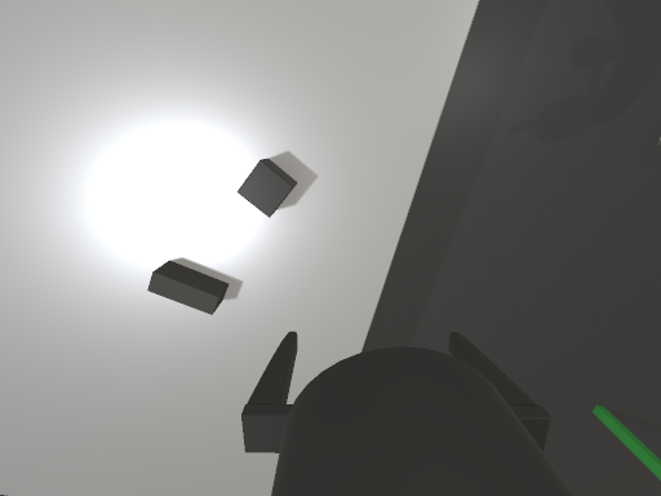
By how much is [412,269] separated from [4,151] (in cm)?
119.6

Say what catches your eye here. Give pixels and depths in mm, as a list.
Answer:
- block (187,287): 389 mm
- cube (266,186): 341 mm

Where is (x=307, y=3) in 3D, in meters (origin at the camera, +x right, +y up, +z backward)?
(-0.025, 0.271, -0.324)

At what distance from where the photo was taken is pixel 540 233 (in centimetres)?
121.1

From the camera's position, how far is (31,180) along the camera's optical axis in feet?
1.26

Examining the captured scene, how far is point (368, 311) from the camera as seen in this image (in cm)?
45.0

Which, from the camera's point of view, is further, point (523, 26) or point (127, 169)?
point (523, 26)

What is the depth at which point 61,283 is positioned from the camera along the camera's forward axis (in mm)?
433

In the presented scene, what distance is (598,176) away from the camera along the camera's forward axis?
44.79 inches

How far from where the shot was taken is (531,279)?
4.196 ft

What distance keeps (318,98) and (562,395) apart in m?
1.89

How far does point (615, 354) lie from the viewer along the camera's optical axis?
1.41m

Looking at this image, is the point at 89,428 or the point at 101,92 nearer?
the point at 101,92

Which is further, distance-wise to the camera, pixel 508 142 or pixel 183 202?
pixel 508 142

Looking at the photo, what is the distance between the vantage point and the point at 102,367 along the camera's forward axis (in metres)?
0.48

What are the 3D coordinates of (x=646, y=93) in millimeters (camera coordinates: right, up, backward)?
(1129, 552, -1045)

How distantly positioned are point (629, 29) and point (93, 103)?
5.062 feet

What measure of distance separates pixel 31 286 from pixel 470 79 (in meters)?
1.29
